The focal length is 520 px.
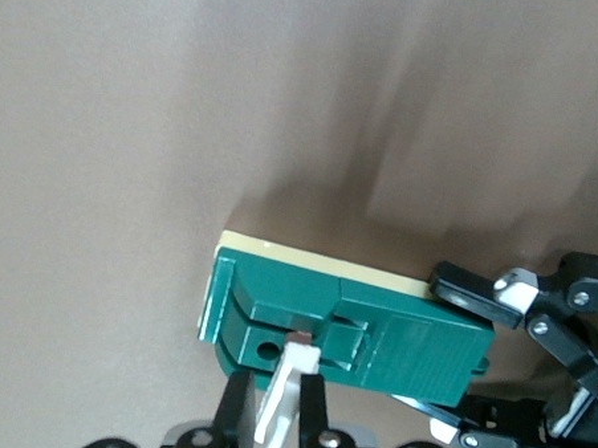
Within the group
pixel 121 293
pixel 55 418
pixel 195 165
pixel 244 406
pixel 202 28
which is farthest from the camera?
pixel 55 418

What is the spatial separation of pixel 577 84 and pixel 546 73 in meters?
0.013

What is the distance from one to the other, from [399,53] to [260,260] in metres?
0.097

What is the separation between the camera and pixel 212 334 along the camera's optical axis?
214mm

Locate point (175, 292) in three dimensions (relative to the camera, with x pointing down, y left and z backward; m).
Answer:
(0.031, 0.057, -0.236)

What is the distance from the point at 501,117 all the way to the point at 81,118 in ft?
0.550

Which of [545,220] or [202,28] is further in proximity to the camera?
[545,220]

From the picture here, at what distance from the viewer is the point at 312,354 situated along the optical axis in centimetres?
16.7

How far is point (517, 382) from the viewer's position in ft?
0.827

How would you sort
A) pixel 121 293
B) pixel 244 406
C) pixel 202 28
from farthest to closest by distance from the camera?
pixel 121 293
pixel 202 28
pixel 244 406

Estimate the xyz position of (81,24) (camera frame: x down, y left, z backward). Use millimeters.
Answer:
(-76, 82, -191)

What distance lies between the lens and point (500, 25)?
18.9 cm

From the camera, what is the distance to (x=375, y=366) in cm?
21.2

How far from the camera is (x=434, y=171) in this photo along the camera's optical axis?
0.692 ft

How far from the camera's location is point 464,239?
0.223 metres

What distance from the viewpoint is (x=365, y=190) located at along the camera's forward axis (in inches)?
8.46

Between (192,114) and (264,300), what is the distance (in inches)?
3.11

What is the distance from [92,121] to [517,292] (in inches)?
7.16

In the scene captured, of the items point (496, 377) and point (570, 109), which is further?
point (496, 377)

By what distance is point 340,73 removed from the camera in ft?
0.645

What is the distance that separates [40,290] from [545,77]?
0.236m

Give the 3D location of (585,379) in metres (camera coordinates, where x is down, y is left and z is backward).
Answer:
(0.059, -0.108, -0.194)

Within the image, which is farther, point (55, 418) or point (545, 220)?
point (55, 418)
